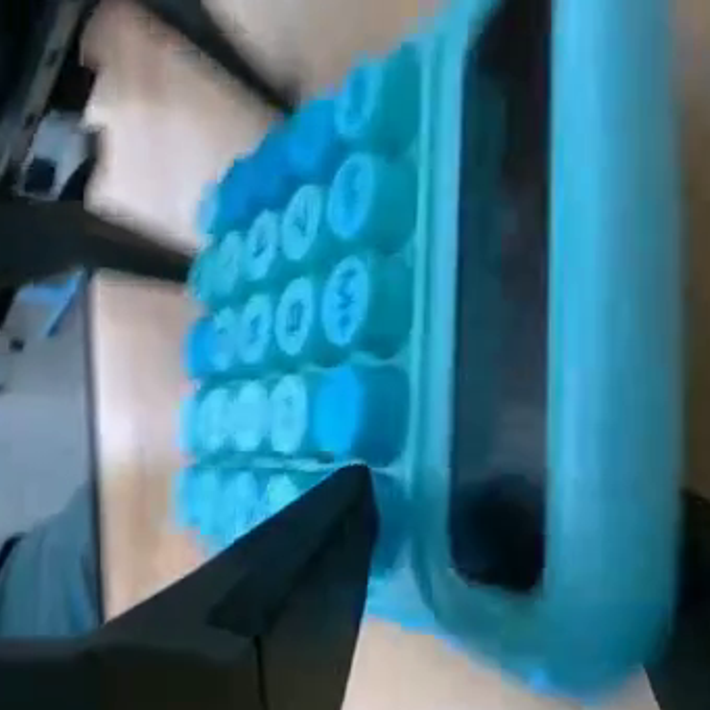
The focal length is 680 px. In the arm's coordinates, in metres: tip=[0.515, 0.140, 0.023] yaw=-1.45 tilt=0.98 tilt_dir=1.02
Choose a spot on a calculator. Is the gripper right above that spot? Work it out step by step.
Calculator: pixel (437, 272)
Going straight down, the gripper lands at: (499, 490)
Error right in the image ≈ 0.005 m (as if seen from straight overhead; perspective puts the point's pixel left of the landing spot)
Error up in the image ≈ 0.032 m
Image right, in the arm's axes = (cos(yaw), sin(yaw)) = (cos(-1.45), sin(-1.45)) = (0.121, -0.993)
Image up, in the arm's axes = (-sin(yaw), cos(yaw)) = (0.993, 0.121)
Move = error right × image right + error up × image up = 0.005 × (0.121, -0.993) + 0.032 × (0.993, 0.121) = (0.032, -0.001) m
New position = tip + move = (0.515, 0.140) + (0.032, -0.001) = (0.547, 0.139) m
Length of the move = √(0.032² + (-0.001)²) = 0.032 m
Lined up (within 0.02 m)? 0.032 ≥ 0.02, so no
